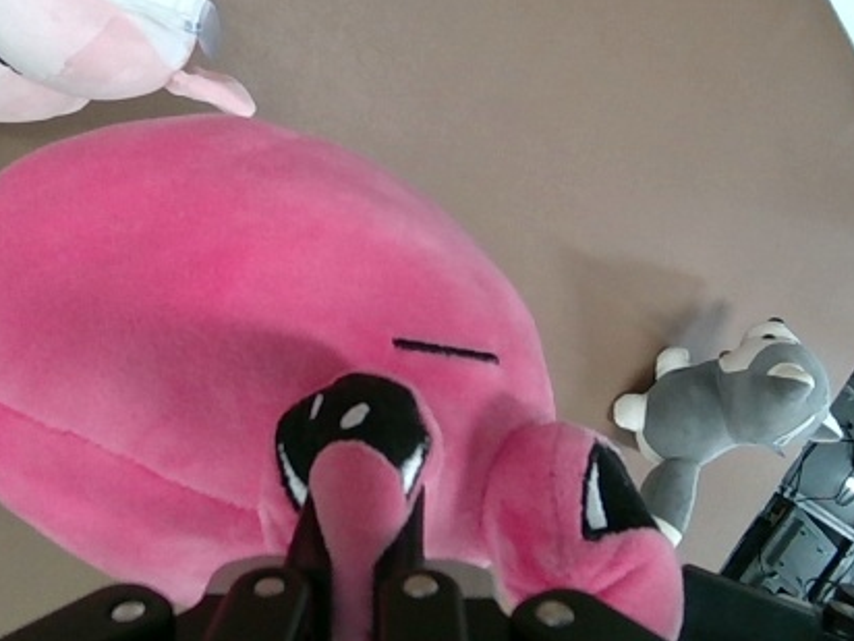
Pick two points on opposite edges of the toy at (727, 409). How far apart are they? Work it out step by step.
True size ≈ 20.0 cm
Edge pixels: (650, 459), (811, 357)
Size in pixels = sqrt((811 - 650)^2 + (459 - 357)^2) = 191 px
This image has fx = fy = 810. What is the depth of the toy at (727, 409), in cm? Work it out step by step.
Distance = focal length * true size / size in pixels = 810 * 20.0 / 191 = 84.8 cm
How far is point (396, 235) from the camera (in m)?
0.20
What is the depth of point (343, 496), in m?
0.13
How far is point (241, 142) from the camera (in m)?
0.21
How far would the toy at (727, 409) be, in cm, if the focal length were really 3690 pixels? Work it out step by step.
Distance = focal length * true size / size in pixels = 3690 * 20.0 / 191 = 386.4 cm
